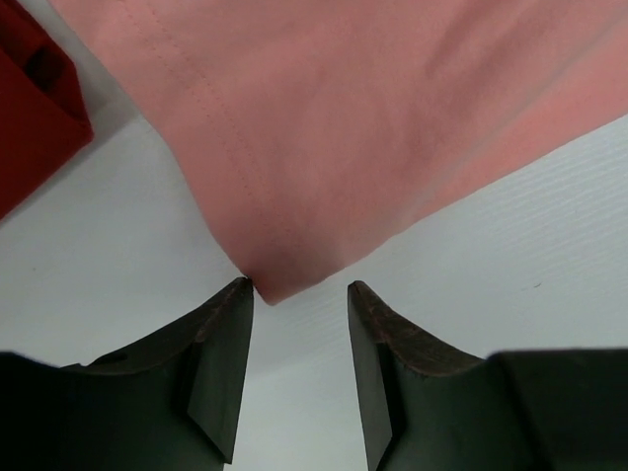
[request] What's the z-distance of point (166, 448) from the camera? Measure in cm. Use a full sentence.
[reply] Point (166, 448) is at a depth of 6.8 centimeters.
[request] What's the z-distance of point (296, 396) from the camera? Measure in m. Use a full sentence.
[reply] From where the picture was taken, point (296, 396) is about 0.215 meters away.
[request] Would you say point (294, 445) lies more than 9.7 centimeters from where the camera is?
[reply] Yep
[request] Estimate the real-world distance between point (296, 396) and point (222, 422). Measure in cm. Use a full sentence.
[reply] The segment joining point (296, 396) and point (222, 422) has a length of 12.0 centimeters.
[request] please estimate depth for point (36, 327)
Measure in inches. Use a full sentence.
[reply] The z-distance from the camera to point (36, 327) is 7.3 inches.
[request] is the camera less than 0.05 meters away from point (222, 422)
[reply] Nope
